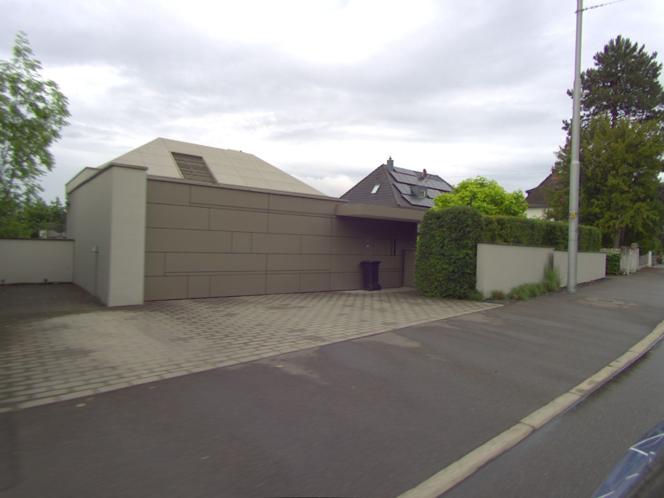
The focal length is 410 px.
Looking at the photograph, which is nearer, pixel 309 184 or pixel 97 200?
pixel 97 200

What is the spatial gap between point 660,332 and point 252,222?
28.4 ft

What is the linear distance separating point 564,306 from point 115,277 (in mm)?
9733

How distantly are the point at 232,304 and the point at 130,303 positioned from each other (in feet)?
6.88

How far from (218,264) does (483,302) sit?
633 cm

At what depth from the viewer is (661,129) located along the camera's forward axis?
26.5 meters

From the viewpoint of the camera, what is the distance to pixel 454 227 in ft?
35.6

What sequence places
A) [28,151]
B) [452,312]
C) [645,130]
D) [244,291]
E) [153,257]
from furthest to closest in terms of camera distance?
[645,130] → [28,151] → [244,291] → [153,257] → [452,312]

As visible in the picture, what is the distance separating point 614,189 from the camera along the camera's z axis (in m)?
29.7

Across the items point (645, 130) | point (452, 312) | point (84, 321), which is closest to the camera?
point (84, 321)

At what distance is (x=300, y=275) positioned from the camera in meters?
11.7

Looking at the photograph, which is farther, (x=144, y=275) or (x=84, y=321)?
(x=144, y=275)

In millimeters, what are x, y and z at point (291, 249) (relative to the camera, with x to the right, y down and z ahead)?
(-1144, 2, 11431)

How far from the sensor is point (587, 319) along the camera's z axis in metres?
8.19

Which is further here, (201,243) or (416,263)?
(416,263)

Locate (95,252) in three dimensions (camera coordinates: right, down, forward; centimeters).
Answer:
(-547, 7, 924)

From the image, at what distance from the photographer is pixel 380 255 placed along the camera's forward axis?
13.7 m

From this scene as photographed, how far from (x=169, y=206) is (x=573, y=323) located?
28.0ft

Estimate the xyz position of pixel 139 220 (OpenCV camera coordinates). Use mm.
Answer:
(-4046, -573, 8452)

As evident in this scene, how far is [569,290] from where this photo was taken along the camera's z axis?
12.4 m

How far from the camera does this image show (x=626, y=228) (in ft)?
90.8

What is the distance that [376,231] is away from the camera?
13.5m

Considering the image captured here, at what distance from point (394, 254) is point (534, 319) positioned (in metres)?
6.57
